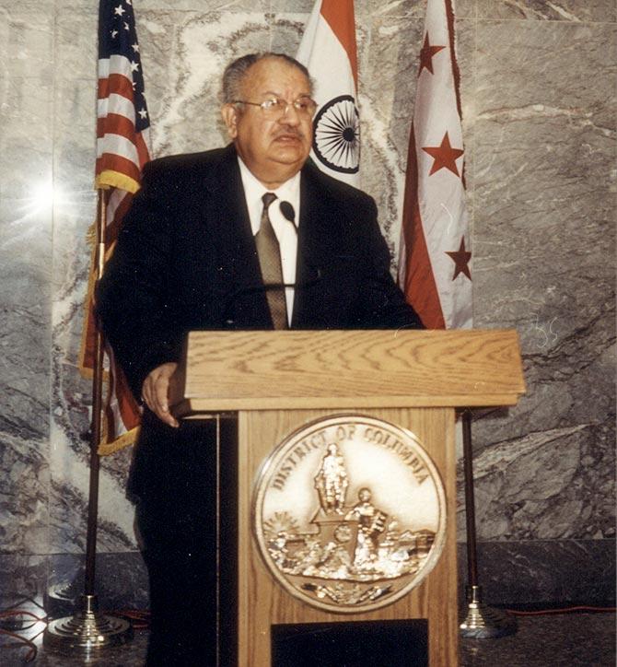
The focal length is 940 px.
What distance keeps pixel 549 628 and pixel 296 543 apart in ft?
8.84

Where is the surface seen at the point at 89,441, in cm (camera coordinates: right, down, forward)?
(-98, 48, 420)

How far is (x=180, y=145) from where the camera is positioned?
4414mm

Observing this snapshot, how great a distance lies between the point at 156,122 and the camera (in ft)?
14.4

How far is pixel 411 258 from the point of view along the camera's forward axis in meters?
4.18

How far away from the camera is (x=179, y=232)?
2633 millimetres

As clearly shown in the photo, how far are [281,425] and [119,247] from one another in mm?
1088

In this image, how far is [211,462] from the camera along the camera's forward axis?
2.31 meters

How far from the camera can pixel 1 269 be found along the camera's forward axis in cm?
427

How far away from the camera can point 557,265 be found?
464 centimetres

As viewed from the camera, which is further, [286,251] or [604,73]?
[604,73]

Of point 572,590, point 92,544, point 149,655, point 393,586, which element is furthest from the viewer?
point 572,590

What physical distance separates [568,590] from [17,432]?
8.89ft

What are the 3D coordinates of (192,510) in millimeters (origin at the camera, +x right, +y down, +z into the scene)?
(-280, 430, 2275)

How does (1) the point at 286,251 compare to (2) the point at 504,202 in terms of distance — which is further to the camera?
(2) the point at 504,202

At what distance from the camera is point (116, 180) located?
3855 millimetres

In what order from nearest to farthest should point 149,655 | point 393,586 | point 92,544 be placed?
point 393,586
point 149,655
point 92,544

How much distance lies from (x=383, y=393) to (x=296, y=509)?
0.89 ft

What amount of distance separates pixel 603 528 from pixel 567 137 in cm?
193

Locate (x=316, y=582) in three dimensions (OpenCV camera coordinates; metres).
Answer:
(0.01, 0.46, 1.74)

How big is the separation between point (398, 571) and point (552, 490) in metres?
3.02

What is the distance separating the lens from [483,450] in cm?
457

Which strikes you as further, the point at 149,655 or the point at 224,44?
the point at 224,44
